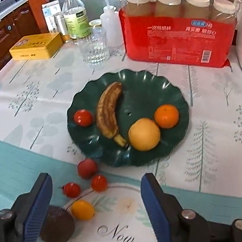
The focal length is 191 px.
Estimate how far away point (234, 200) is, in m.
0.240
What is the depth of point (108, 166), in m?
0.332
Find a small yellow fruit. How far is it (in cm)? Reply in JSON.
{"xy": [82, 209], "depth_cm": 26.8}
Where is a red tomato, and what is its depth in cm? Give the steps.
Position in the image: (82, 117)
Edge pixels: (72, 118), (92, 118)
Span in the image = 92 - 72 = 20 px
Real span ~ 3.9 cm
Depth = focal length * real span / span in the image = 191 * 3.9 / 20 = 37.2 cm
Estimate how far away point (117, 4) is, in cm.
56.5
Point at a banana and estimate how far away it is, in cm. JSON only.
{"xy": [108, 111], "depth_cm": 35.4}
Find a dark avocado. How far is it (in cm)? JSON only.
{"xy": [58, 227], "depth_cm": 23.4}
